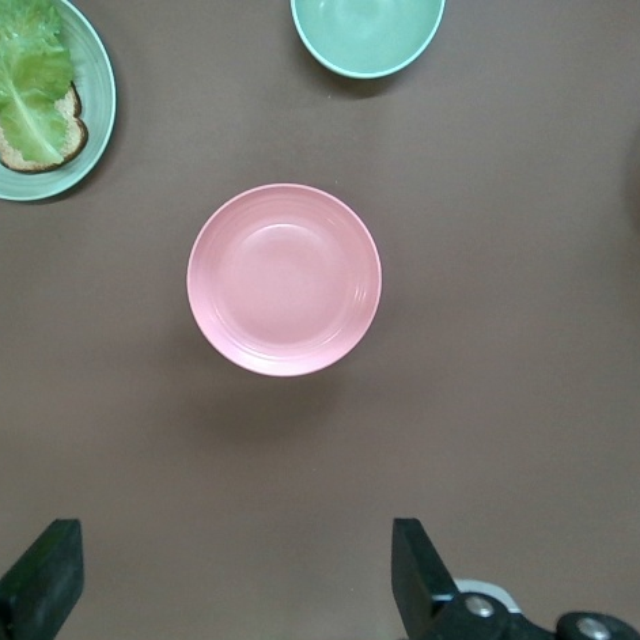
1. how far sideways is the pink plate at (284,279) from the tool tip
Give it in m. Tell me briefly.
Roughly 0.023 metres to the right for the pink plate at (284,279).
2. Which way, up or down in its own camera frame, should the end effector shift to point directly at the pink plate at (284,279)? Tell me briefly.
Head up to aim at the pink plate at (284,279).
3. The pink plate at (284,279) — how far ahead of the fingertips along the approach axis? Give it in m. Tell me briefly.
0.402 metres forward.
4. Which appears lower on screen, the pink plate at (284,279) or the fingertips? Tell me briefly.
The fingertips are lower in the frame.
